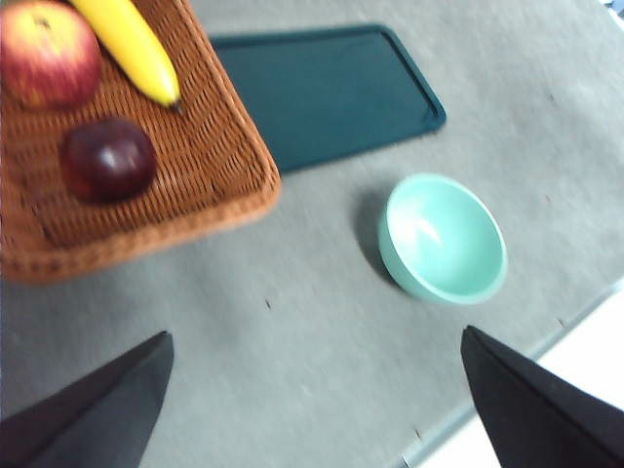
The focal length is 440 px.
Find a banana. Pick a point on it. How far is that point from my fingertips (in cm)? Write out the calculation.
Where the fingertips would meet: pixel (322, 340), depth ≈ 12.3 cm
Banana: pixel (115, 19), depth ≈ 34.9 cm
Ahead = object depth - fingertip depth = 34.9 - 12.3 = 22.6 cm
Right of the fingertips ≈ -16.1 cm
Down from the fingertips ≈ -19.8 cm
Total distance = sqrt(ahead^2 + right^2 + down^2) = sqrt(22.6^2 + (-16.1)^2 + (-19.8)^2) = 34.1 cm
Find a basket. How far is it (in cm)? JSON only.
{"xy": [217, 177], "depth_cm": 37.4}
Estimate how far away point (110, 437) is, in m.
0.093
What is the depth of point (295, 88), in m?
0.468
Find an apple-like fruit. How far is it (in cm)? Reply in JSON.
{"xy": [51, 58], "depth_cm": 30.0}
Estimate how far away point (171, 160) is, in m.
0.373
